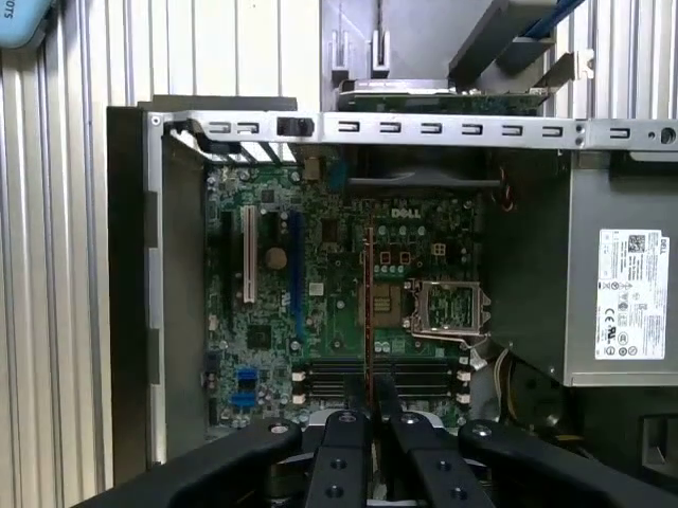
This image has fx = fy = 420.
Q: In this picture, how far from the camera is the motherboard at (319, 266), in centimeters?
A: 38.3
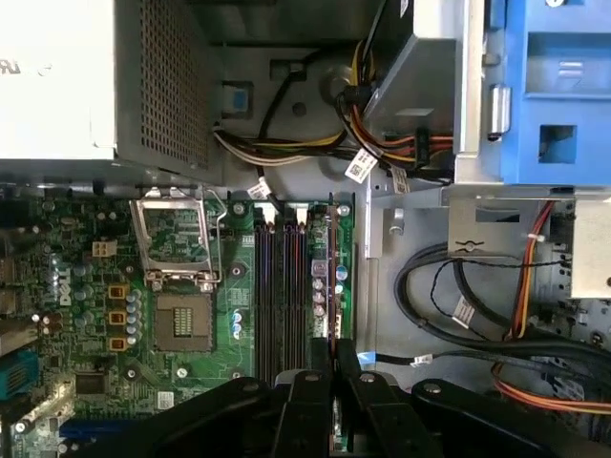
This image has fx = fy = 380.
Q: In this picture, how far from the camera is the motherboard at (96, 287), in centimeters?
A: 26.2
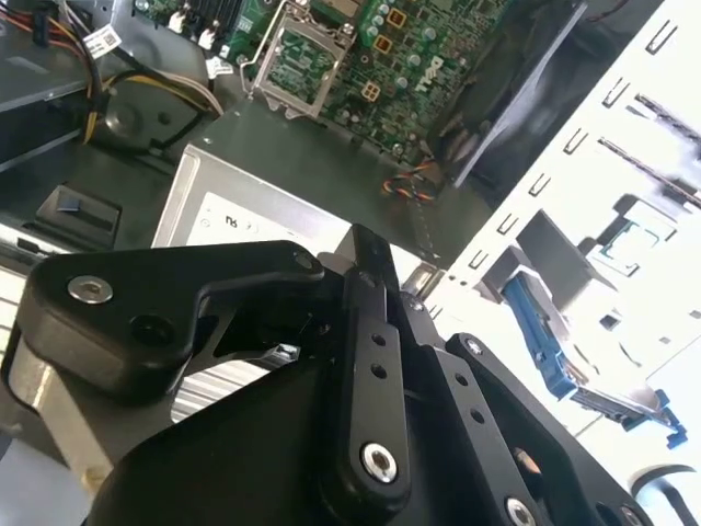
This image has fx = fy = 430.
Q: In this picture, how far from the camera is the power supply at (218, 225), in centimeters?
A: 22.0
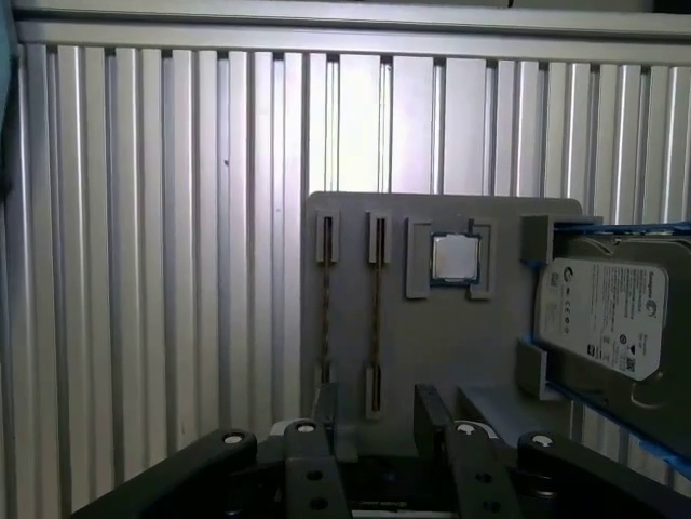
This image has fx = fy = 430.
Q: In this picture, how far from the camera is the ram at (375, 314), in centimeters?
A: 31.1
